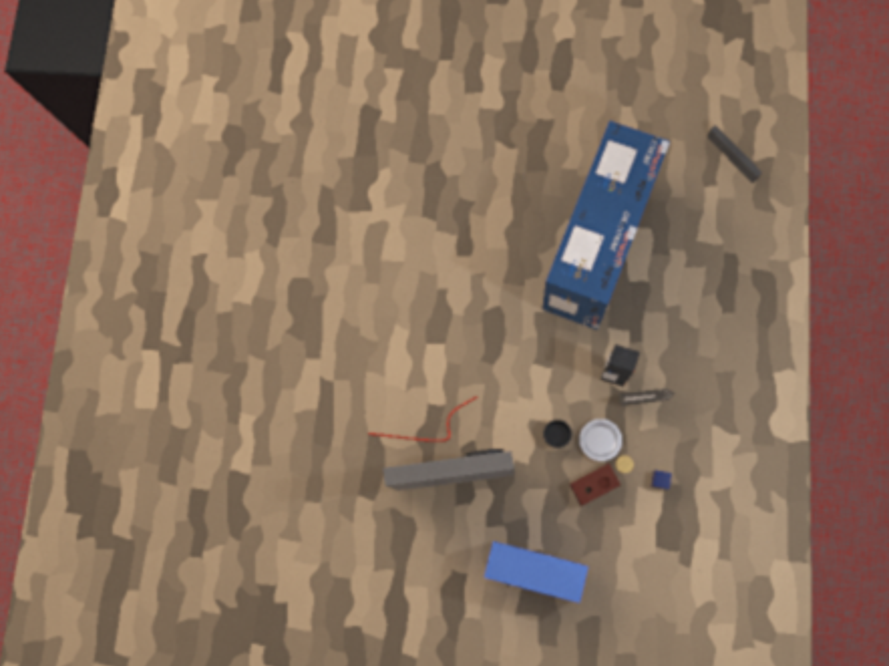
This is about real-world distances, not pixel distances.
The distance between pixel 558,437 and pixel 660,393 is 16.4 cm.
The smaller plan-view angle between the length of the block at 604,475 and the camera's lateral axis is 26°.
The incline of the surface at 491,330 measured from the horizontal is 0°.
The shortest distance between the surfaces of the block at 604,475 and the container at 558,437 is 5.1 cm.
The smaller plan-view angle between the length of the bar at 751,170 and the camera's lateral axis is 51°.
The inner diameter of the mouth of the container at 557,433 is 3.8 cm.
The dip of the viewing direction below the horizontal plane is 75°.
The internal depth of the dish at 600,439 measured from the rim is 0.7 cm.
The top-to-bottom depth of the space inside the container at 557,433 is 1.9 cm.
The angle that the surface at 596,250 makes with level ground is 0°.
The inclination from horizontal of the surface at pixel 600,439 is 1°.
